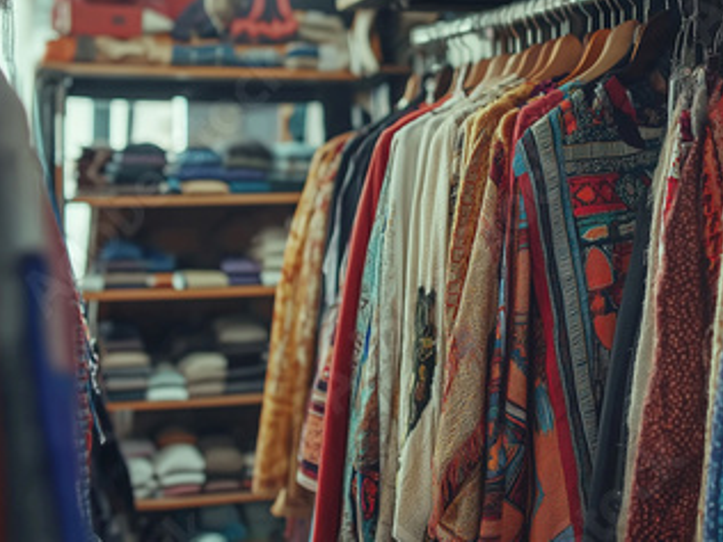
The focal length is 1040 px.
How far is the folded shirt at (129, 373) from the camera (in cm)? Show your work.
Opposite edges: (102, 373), (151, 372)
True size ≈ 13.5 cm
Apparent size = √((151 − 102)² + (373 − 372)²) = 49 px
Distance = focal length × true size / apparent size = 1040 × 13.5 / 49 = 286.5 cm
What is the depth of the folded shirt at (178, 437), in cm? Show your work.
Opposite edges: (156, 442), (196, 438)
True size ≈ 11.5 cm
Apparent size = √((196 − 156)² + (442 − 438)²) = 40 px
Distance = focal length × true size / apparent size = 1040 × 11.5 / 40 = 299.0 cm
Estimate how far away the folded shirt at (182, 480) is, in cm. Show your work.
Opposite edges: (158, 481), (205, 479)
True size ≈ 12.7 cm
Apparent size = √((205 − 158)² + (481 − 479)²) = 47 px
Distance = focal length × true size / apparent size = 1040 × 12.7 / 47 = 281.0 cm
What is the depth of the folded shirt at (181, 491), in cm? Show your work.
Opposite edges: (162, 492), (202, 489)
True size ≈ 10.7 cm
Apparent size = √((202 − 162)² + (492 − 489)²) = 40 px
Distance = focal length × true size / apparent size = 1040 × 10.7 / 40 = 278.2 cm
